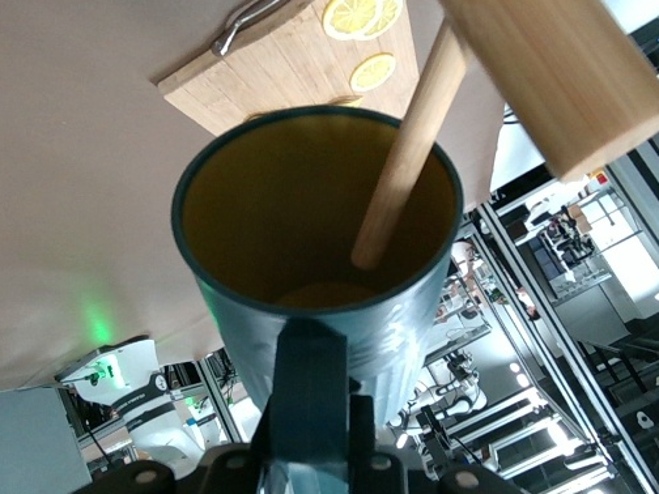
### Could you check which is nearer to the camera, the thin peg at [407, 147] or the spot at pixel [114, 107]?
the thin peg at [407, 147]

### which one is more distant the spot at pixel [519, 143] or the thick post at [544, 37]
the spot at pixel [519, 143]

### the depth at the spot at pixel [651, 477]?
1411 mm

